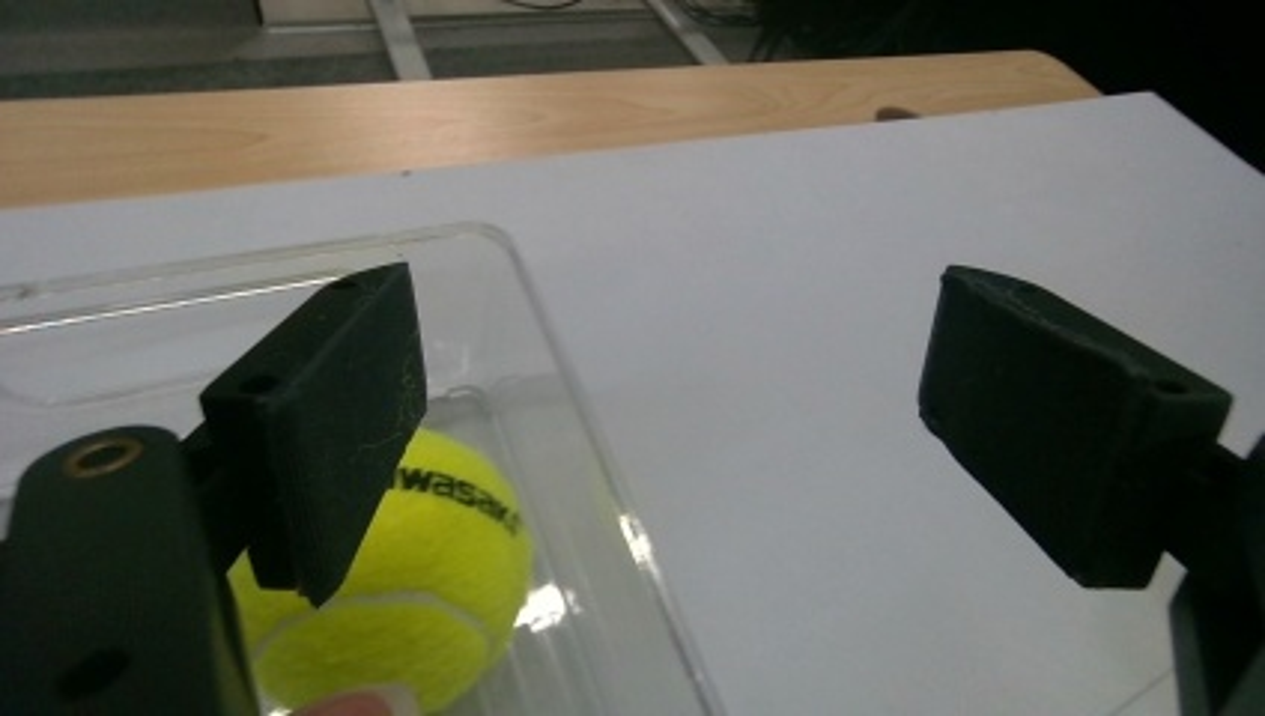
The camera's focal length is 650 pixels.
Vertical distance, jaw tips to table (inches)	5
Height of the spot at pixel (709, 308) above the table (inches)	0
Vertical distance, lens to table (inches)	8
